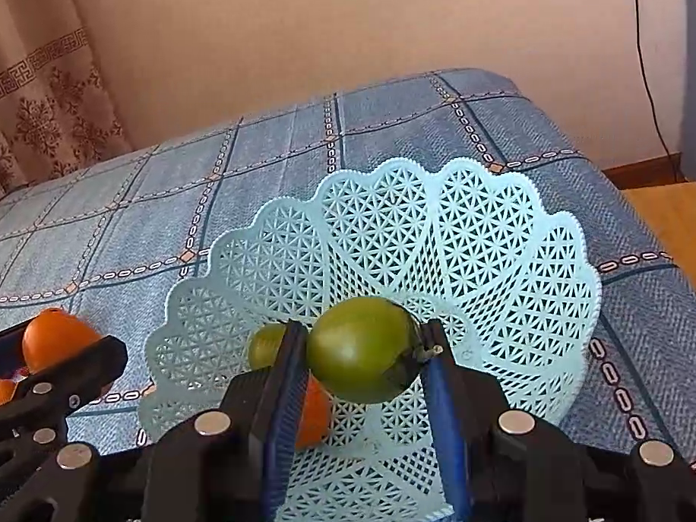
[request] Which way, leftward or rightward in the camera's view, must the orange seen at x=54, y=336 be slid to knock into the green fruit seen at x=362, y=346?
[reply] rightward
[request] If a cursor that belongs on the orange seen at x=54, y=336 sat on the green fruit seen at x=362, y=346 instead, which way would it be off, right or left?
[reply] right
